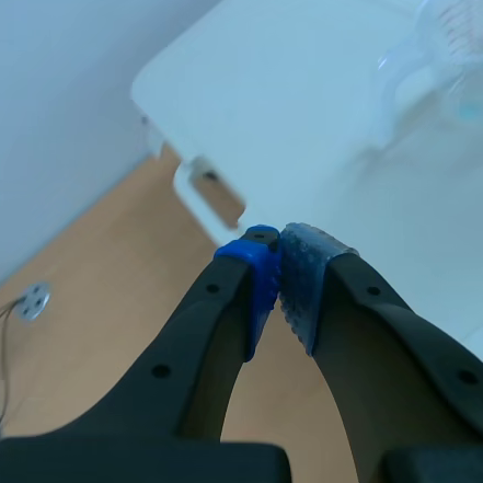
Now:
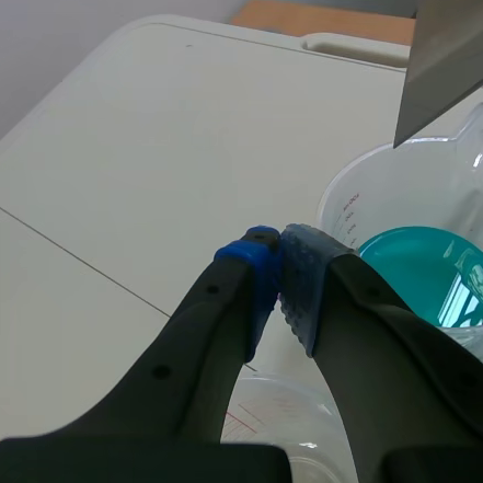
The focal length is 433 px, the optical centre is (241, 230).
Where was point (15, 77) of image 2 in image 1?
out of view
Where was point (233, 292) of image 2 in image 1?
on the gripper
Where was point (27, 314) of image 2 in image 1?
[307, 35]
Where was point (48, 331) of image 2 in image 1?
[321, 41]
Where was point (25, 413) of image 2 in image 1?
[306, 76]
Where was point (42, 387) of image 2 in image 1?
[316, 65]
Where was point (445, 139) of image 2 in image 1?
out of view
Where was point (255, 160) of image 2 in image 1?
out of view
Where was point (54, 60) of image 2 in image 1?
out of view
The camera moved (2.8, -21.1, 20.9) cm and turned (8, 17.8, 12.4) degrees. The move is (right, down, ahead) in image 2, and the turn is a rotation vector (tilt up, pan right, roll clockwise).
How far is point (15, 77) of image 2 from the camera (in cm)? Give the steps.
Same point in image 1: out of view, so can't triangulate
Depth ≈ 54.8 cm
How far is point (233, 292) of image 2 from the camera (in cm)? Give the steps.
Same point in image 1: it moves with the camera, so can't triangulate
Depth ≈ 8.8 cm
